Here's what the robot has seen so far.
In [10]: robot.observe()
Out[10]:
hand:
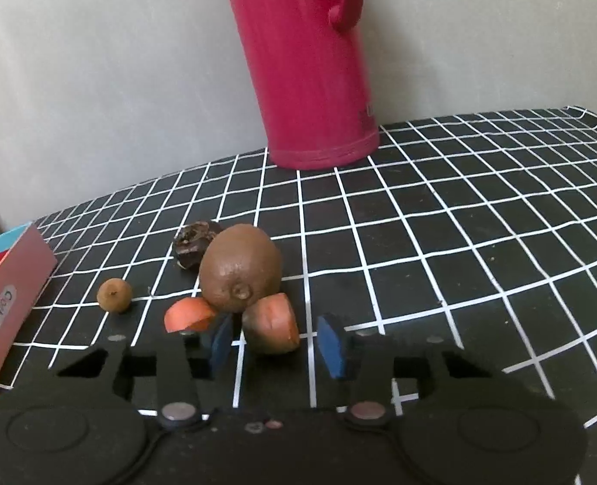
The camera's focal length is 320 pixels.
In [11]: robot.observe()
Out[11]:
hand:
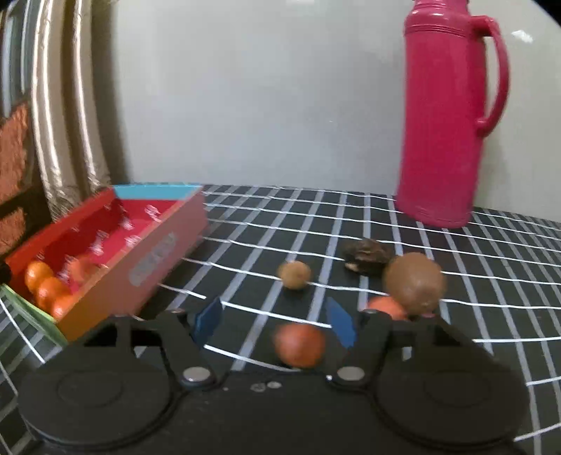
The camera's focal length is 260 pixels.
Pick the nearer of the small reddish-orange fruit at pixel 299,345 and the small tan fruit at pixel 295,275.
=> the small reddish-orange fruit
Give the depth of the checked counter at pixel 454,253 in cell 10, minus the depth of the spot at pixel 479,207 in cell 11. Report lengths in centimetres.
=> -18.9 centimetres
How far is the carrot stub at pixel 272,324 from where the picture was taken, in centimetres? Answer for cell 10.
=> 14.8 centimetres
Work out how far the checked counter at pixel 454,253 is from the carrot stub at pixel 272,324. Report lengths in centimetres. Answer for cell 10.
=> 13.2 centimetres
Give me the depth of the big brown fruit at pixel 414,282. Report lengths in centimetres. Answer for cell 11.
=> 17.5 centimetres
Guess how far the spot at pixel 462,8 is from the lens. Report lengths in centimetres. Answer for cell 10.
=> 32.1 centimetres
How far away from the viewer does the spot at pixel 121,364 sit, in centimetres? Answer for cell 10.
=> 7.2 centimetres
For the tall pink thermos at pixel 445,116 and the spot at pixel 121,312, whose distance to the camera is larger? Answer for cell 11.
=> the tall pink thermos at pixel 445,116
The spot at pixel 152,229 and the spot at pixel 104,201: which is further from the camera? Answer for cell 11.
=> the spot at pixel 104,201
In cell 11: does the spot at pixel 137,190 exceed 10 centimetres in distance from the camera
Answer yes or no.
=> yes
